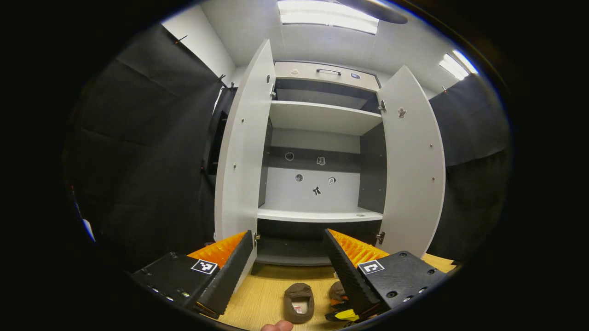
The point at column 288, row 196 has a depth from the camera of seventy-one centimetres.
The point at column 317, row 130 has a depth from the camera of seventy-three centimetres.
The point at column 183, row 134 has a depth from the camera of sixty-four centimetres.
